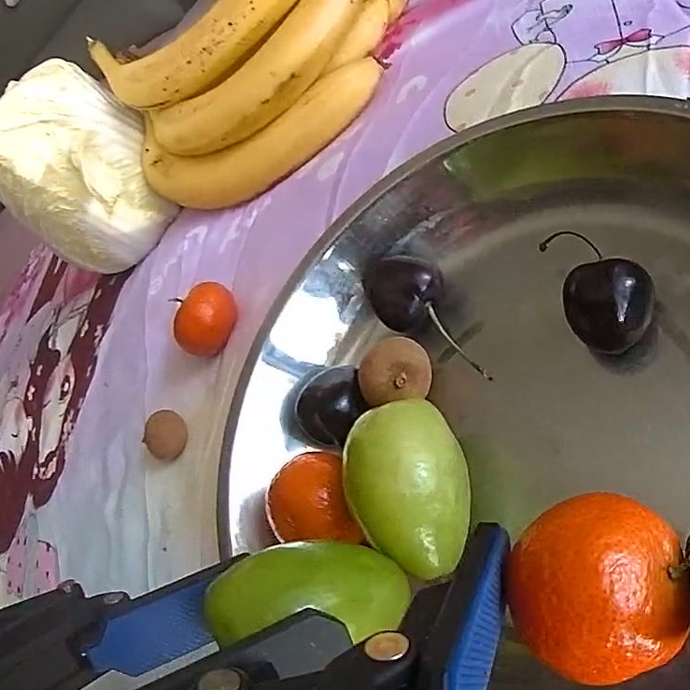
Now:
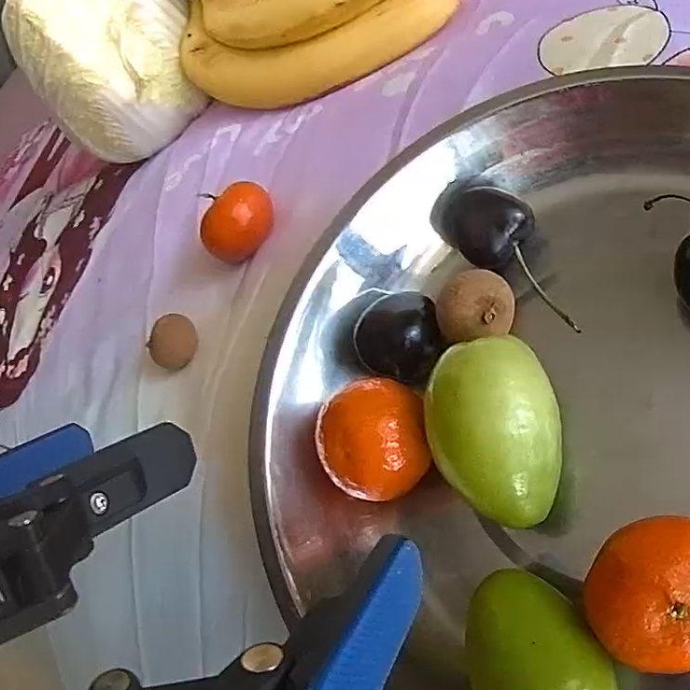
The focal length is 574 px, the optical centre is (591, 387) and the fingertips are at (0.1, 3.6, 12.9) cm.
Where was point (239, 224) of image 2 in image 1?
[204, 322]
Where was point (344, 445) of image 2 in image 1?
[287, 515]
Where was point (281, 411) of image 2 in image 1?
[242, 488]
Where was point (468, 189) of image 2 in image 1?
[381, 261]
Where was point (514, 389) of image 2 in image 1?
[411, 449]
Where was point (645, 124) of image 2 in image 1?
[539, 165]
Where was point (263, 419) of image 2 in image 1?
[226, 497]
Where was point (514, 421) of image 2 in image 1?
[410, 479]
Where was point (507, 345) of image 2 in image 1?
[409, 407]
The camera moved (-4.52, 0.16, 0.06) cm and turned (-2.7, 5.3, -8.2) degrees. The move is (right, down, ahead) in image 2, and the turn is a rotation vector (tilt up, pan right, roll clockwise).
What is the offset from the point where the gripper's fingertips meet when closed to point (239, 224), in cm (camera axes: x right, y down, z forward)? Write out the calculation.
In image 1: (204, 322)
Lens distortion: too large to triangulate
Estimated depth ≈ 20.5 cm
Right of the camera ≈ -15.0 cm
Down from the camera ≈ -7.0 cm
Offset = (right, down, depth) − fingertips = (-15.0, -7.0, 20.5) − (0.1, 3.6, 12.9) = (-15.1, -10.6, 7.6) cm
Would the fingertips close on that exact spot? no
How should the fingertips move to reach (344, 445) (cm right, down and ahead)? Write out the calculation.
In image 1: (287, 515)
Lens distortion: too large to triangulate
Estimated depth ≈ 15.4 cm
Right of the camera ≈ -7.1 cm
Down from the camera ≈ 1.7 cm
Offset = (right, down, depth) − fingertips = (-7.1, 1.7, 15.4) − (0.1, 3.6, 12.9) = (-7.2, -1.9, 2.5) cm
Would the fingertips close on that exact spot? no
